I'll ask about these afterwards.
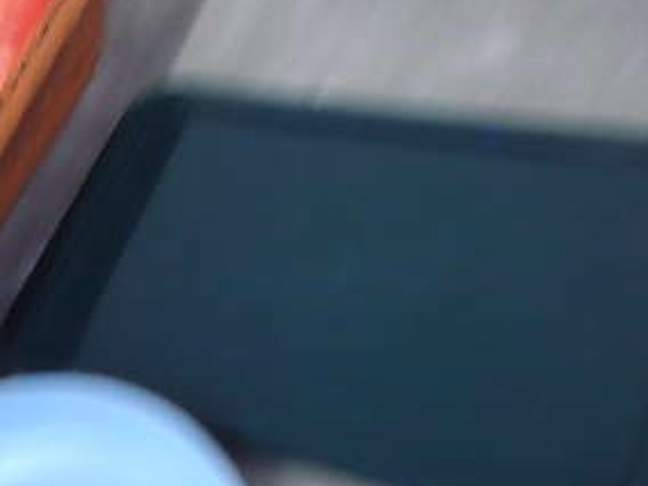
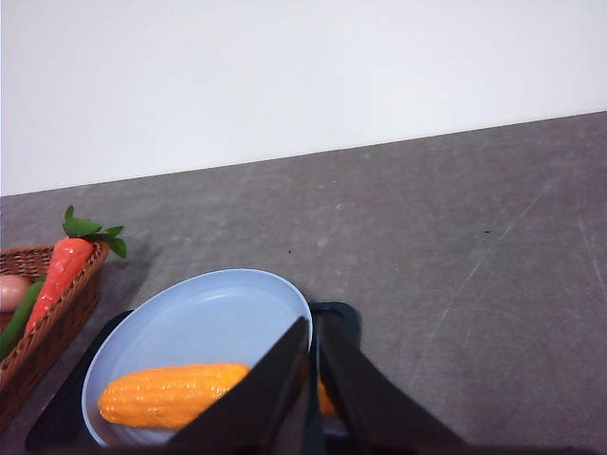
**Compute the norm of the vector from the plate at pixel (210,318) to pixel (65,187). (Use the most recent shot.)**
0.593 m

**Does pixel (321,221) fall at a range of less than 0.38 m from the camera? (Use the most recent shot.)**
no

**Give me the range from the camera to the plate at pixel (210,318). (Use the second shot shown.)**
0.427 m

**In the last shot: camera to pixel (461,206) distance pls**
0.525 m

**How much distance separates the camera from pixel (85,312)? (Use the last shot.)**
0.468 m

